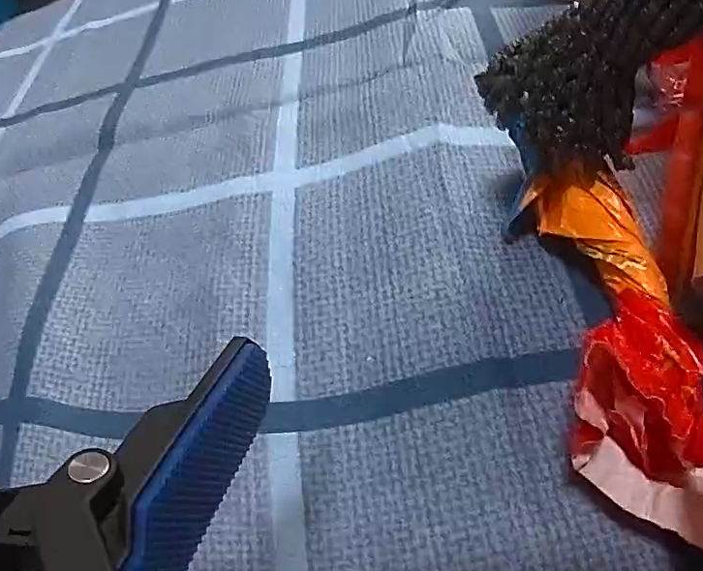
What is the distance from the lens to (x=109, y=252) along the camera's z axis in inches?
9.40

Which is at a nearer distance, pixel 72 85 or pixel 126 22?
pixel 72 85

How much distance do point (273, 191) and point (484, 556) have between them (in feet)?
0.523

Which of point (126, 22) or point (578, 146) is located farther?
point (126, 22)

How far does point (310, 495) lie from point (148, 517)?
93 millimetres

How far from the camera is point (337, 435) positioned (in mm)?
172

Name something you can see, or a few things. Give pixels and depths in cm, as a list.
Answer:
- blue checked tablecloth (98,228): 24.9 cm

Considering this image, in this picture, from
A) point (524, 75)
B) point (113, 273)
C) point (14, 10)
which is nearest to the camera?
point (524, 75)

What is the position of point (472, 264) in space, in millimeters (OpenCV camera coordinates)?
(40, -7, 194)

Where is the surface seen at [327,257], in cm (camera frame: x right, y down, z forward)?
(-0.8, -1.0, 21.2)

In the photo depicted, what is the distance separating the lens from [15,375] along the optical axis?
0.677 ft

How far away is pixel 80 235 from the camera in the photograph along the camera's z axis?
0.249 meters

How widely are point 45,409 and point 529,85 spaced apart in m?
0.197

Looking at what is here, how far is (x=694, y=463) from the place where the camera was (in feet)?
0.380

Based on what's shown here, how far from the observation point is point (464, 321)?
18.2 centimetres

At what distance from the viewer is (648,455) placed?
120 millimetres

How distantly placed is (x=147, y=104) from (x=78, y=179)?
60 mm

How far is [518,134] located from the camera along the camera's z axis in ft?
0.560
